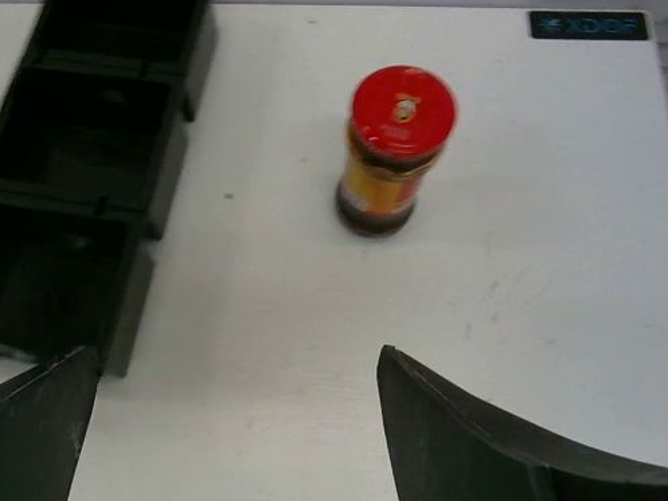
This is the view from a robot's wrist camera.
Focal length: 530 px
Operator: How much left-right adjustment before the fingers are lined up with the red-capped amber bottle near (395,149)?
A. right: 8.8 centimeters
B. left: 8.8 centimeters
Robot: A
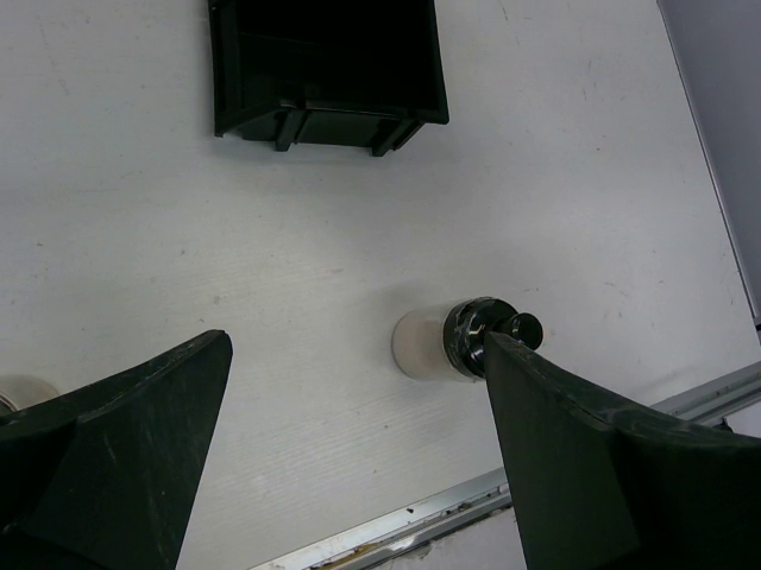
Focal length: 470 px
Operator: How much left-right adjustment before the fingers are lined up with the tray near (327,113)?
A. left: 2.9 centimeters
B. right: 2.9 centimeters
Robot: A
